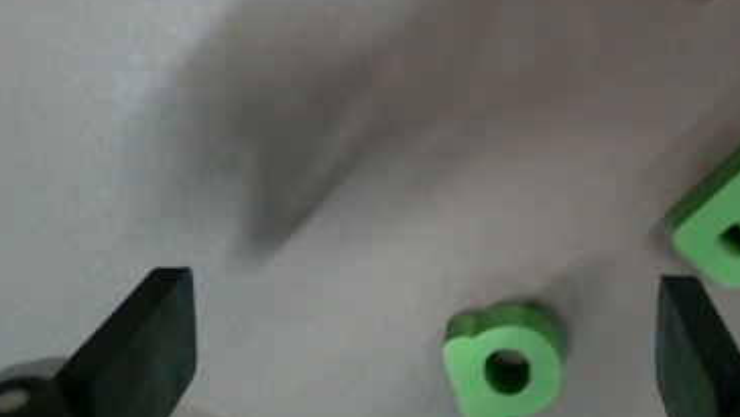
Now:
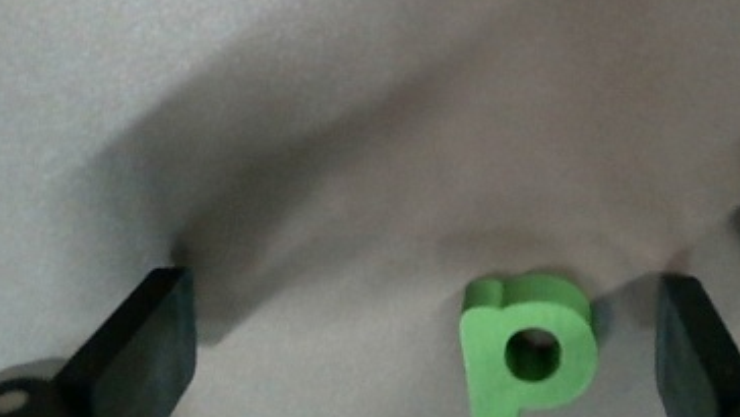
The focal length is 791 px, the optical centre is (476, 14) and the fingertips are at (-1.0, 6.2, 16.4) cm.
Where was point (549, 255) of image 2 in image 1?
[509, 285]
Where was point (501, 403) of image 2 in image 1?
[489, 416]
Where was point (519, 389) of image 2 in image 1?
[502, 402]
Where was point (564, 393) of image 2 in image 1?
[538, 402]
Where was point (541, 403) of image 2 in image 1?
[522, 412]
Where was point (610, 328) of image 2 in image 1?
[571, 341]
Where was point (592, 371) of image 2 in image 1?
[558, 381]
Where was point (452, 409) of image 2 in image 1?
out of view
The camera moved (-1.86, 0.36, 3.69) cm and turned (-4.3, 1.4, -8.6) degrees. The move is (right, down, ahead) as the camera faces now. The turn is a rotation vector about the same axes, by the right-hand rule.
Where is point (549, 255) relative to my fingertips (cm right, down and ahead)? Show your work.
Same point in image 1: (509, 285)
Lens distortion: small
With the camera's turn undone = (509, 285) rotated by (4.3, -1.4, 8.6) degrees = (454, 221)
Parallax in x = 454 − 549 = -95 px
Pixels from centre = 454 − 476 = -22 px
Depth = (focal length × move right − pixels from centre × move ahead) / parallax = (791 × (-1.86) − (-22) × 3.69) / (-95) = (-1471.26 − (-81.18)) / (-95) = -1390.08 / (-95) = 14.6 cm
Right of the camera = (x − centre x) × depth / focal length = (549 − 476) × 14.6 / 791 = 1.3 cm
Down from the camera = (y − centre y) × depth / focal length = (255 − 14) × 14.6 / 791 = 4.4 cm
Offset = (right, down, depth) − fingertips = (1.3, 4.4, 14.6) − (-1.0, 6.2, 16.4) = (2.3, -1.8, -1.8) cm
Between the fingers? no
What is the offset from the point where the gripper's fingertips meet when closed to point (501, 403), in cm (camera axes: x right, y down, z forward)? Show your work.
Same point in image 1: (489, 416)
Lens distortion: small
With the camera's turn undone = (489, 416) rotated by (4.3, -1.4, 8.6) degrees = (416, 341)
Parallax in x = 416 − 501 = -85 px
Pixels from centre = 416 − 476 = -60 px
Depth = (focal length × move right − pixels from centre × move ahead) / parallax = (791 × (-1.86) − (-60) × 3.69) / (-85) = (-1471.26 − (-221.4)) / (-85) = -1249.86 / (-85) = 14.7 cm
Right of the camera = (x − centre x) × depth / focal length = (501 − 476) × 14.7 / 791 = 0.5 cm
Down from the camera = (y − centre y) × depth / focal length = (403 − 14) × 14.7 / 791 = 7.2 cm
Offset = (right, down, depth) − fingertips = (0.5, 7.2, 14.7) − (-1.0, 6.2, 16.4) = (1.5, 1.0, -1.7) cm
Between the fingers? yes
